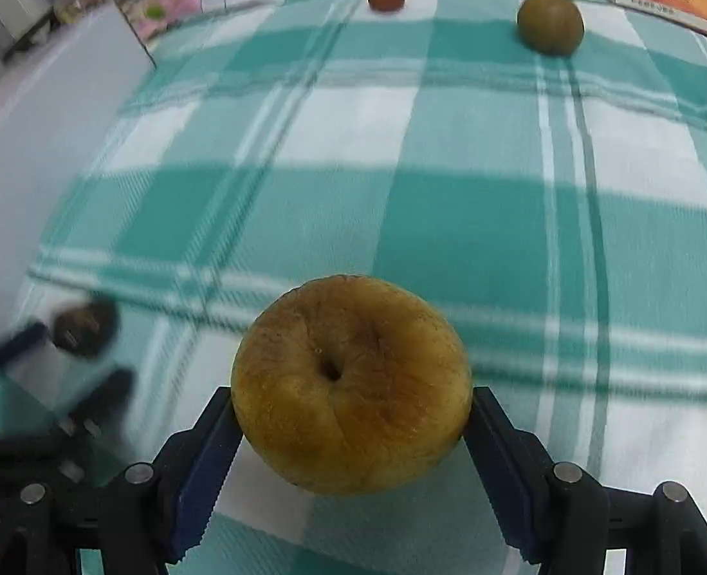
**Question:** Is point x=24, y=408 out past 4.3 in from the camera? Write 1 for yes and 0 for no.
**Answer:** 1

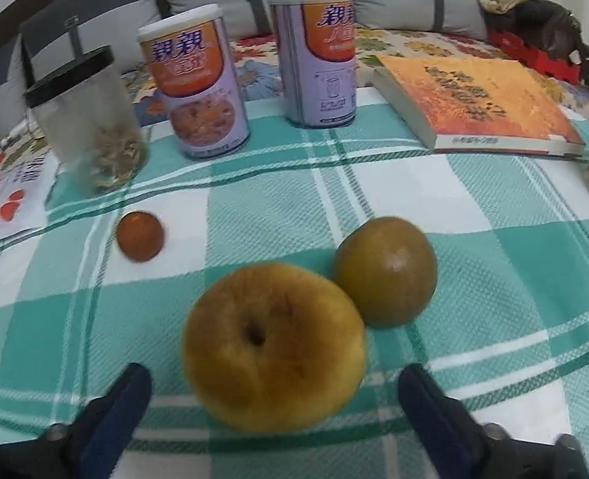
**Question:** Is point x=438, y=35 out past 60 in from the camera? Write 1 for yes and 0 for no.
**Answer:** 0

